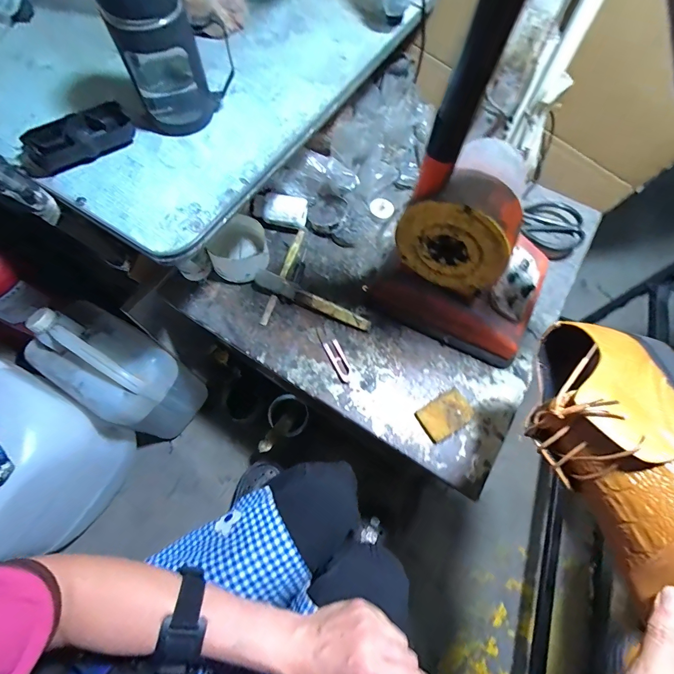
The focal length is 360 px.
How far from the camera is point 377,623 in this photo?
0.313 metres

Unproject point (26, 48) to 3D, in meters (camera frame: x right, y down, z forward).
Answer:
(-0.444, -0.414, 0.513)

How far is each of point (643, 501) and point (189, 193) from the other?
483 mm

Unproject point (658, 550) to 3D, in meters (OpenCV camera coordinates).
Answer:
(0.211, 0.139, 0.234)

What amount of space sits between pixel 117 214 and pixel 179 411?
547mm

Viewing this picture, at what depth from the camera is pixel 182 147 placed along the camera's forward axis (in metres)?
0.418

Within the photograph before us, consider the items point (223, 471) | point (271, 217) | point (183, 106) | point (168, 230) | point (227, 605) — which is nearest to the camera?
point (227, 605)

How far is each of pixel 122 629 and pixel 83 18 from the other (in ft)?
2.777

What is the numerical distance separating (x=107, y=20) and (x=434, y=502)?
2.993 ft

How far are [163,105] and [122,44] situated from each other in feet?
0.239

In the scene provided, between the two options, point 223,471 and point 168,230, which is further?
point 223,471

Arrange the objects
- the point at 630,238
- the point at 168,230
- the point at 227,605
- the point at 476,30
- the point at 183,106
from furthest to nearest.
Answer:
1. the point at 630,238
2. the point at 183,106
3. the point at 168,230
4. the point at 227,605
5. the point at 476,30

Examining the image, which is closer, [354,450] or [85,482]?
[85,482]

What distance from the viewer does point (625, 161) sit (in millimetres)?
651

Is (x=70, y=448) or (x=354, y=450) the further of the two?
(x=354, y=450)

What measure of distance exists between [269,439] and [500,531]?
1.800 ft

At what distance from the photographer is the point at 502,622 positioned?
72.6 cm

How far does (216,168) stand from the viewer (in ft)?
1.353

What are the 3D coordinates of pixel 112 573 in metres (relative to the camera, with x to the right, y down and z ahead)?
(-0.186, 0.196, 0.297)

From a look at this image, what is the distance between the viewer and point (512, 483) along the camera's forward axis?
0.816 metres

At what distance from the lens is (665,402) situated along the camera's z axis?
0.268 metres

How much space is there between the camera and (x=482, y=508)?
79.9cm

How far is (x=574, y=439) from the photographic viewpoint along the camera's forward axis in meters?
0.279
